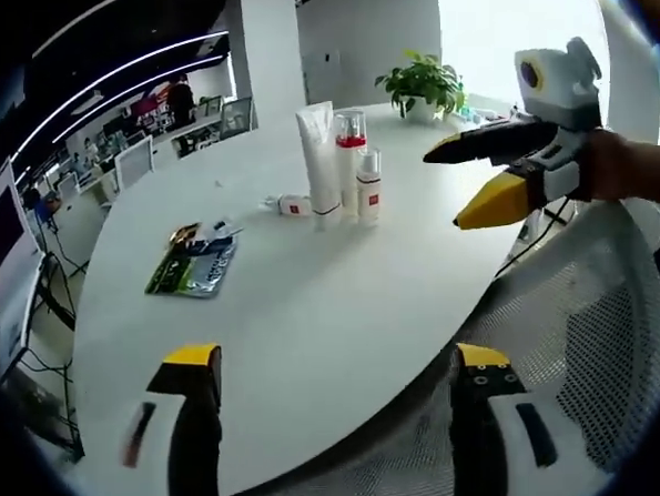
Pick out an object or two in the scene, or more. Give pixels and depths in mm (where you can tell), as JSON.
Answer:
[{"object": "red collar", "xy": [351, 141], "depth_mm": 301}, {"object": "white round table", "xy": [312, 310], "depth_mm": 255}, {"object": "tall white tube", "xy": [317, 160], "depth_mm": 282}, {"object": "potted plant", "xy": [423, 85], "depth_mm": 731}, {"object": "red label", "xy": [293, 209], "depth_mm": 389}, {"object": "grey mesh chair", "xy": [578, 343]}]

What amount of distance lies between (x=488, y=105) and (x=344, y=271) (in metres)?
2.373

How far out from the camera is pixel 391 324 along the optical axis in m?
0.232

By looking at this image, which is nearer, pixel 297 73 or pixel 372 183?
pixel 372 183

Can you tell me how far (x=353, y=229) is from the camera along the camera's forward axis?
355 mm

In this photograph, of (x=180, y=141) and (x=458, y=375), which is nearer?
(x=458, y=375)

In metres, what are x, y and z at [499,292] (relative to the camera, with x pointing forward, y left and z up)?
(0.234, -0.213, -0.057)

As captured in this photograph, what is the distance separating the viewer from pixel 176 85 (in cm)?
249.1

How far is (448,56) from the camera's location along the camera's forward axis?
1.535 meters

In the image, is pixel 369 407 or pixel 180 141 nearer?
pixel 369 407

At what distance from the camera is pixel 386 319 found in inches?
9.35

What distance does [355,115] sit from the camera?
286mm

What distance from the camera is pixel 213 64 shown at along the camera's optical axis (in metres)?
3.057

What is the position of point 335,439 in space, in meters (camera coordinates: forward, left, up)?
(0.150, -0.003, -0.164)

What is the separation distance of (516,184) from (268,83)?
122.60 inches

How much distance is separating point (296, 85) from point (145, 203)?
9.303 ft

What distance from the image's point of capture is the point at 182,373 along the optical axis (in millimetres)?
72

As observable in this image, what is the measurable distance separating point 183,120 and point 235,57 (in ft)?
4.192
